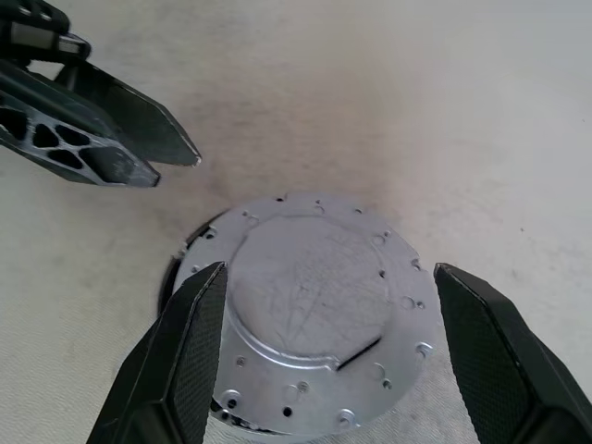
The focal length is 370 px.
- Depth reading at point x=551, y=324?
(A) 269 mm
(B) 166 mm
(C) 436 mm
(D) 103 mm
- (B) 166 mm
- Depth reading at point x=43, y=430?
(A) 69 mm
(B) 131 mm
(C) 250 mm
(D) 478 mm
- (B) 131 mm
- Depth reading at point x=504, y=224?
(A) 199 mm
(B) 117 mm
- (A) 199 mm
